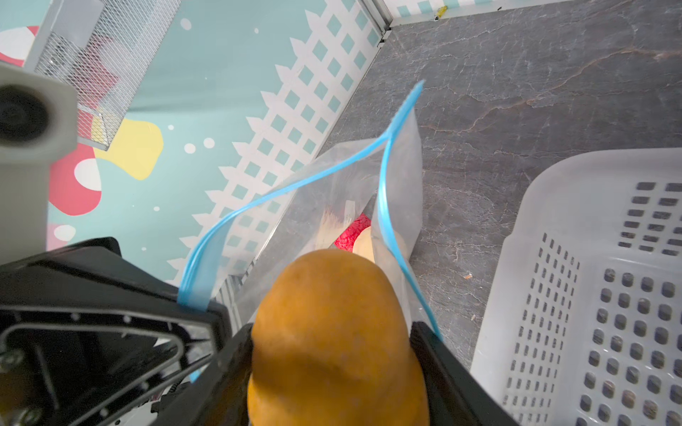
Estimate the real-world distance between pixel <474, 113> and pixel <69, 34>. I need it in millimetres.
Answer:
482
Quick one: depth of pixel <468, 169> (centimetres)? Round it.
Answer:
31
